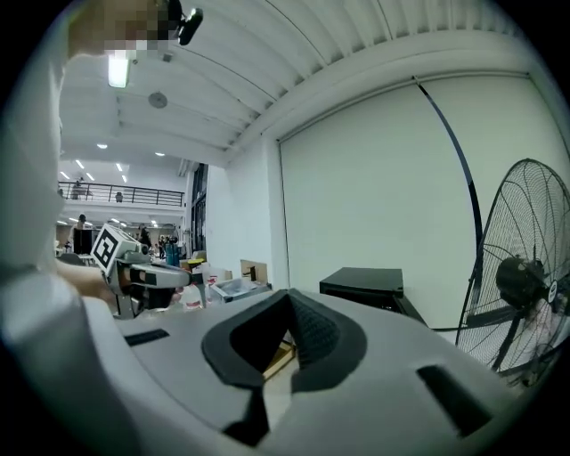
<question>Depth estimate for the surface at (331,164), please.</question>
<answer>1.220 metres.</answer>
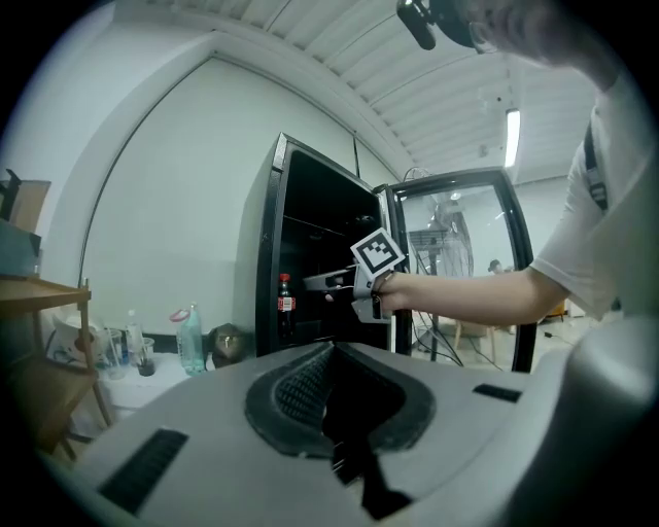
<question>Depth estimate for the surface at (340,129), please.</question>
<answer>1.472 metres.</answer>
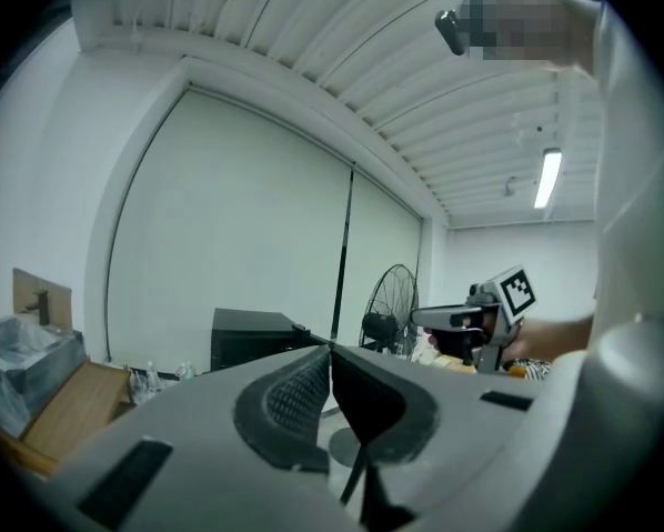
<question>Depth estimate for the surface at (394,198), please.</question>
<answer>2.210 metres.</answer>
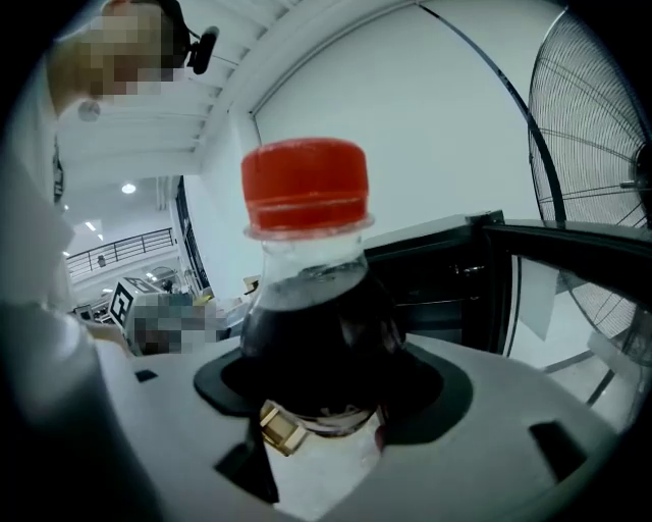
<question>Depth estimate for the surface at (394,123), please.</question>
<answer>0.641 metres.</answer>
